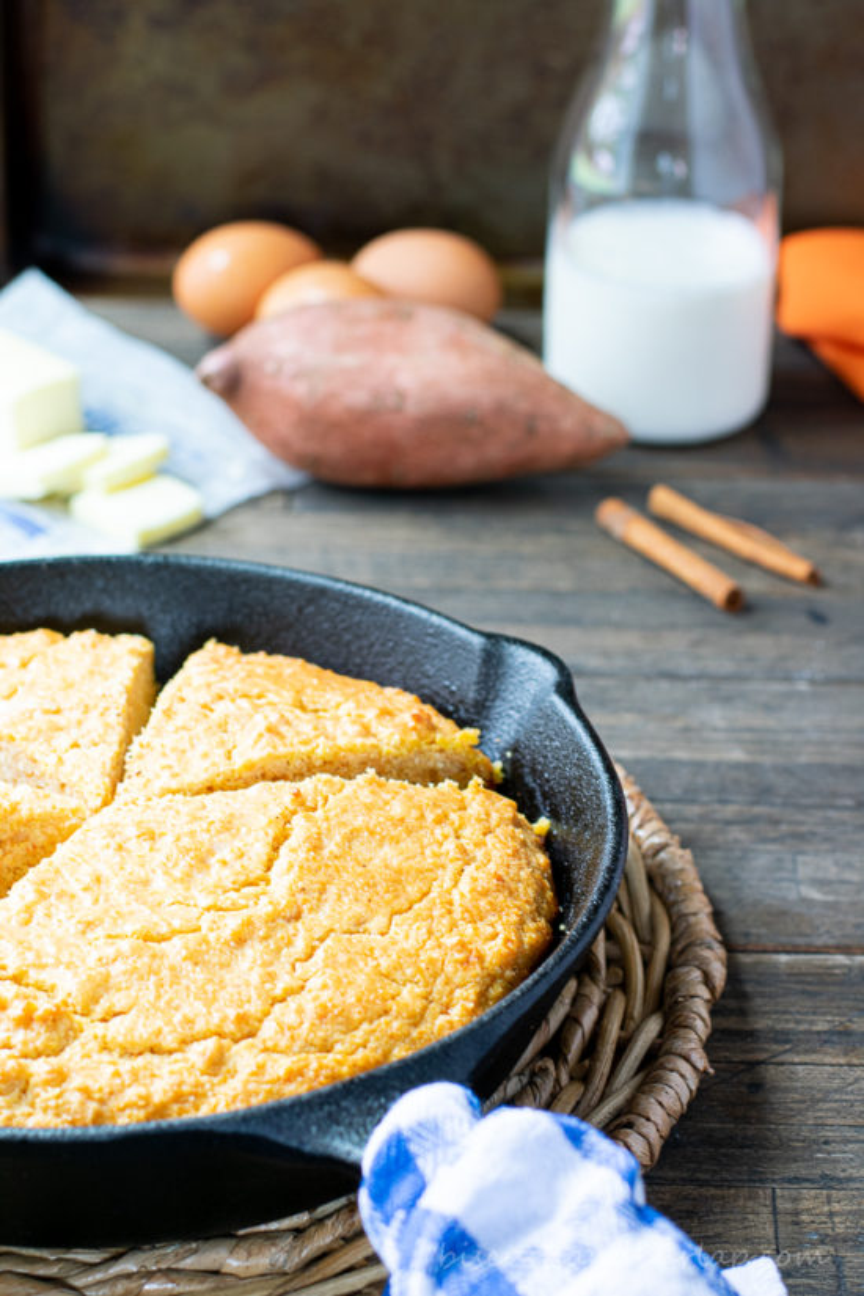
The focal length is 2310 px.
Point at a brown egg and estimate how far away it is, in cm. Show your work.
Location: (432, 269)
Edges: (358, 252), (500, 288)
Size in pixels = √((500 - 358)² + (288 - 252)²) = 146 px
Real size ≈ 6.1 cm
Distance = focal length × real size / size in pixels = 2310 × 6.1 / 146 = 96.5 cm
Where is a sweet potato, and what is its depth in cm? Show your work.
Location: (401, 396)
Edges: (200, 365), (627, 437)
Size in pixels = √((627 - 200)² + (437 - 365)²) = 433 px
Real size ≈ 16.0 cm
Distance = focal length × real size / size in pixels = 2310 × 16.0 / 433 = 85.4 cm
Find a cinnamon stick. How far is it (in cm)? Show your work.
Location: (731, 534)
Edges: (649, 494), (819, 578)
Size in pixels = √((819 - 649)² + (578 - 494)²) = 190 px
Real size ≈ 6.9 cm
Distance = focal length × real size / size in pixels = 2310 × 6.9 / 190 = 83.9 cm
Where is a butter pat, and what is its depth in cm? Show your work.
Location: (140, 511)
Edges: (73, 514), (203, 508)
Size in pixels = √((203 - 73)² + (514 - 508)²) = 130 px
Real size ≈ 4.7 cm
Distance = focal length × real size / size in pixels = 2310 × 4.7 / 130 = 83.5 cm
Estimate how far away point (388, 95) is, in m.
1.043
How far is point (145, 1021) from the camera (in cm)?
55.4
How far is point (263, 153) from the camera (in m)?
1.062
